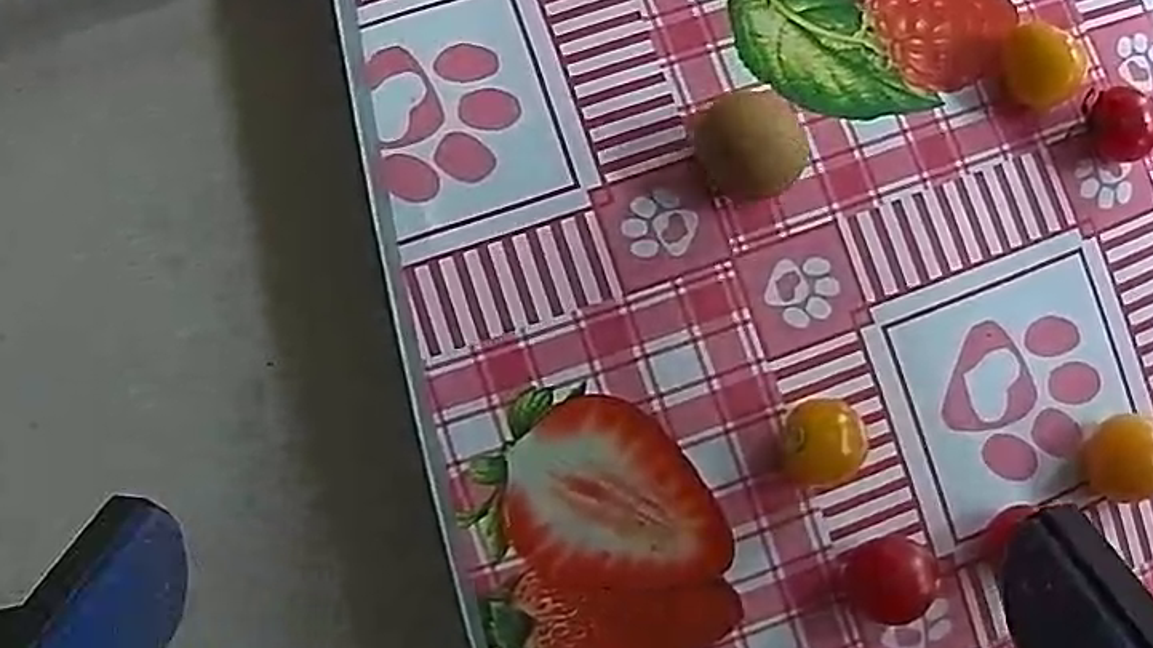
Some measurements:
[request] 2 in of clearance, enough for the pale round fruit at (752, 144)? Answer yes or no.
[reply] yes
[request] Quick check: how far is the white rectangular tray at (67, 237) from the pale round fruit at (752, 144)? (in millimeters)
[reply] roughly 190 mm
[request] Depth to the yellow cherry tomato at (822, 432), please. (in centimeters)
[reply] roughly 23.1 cm
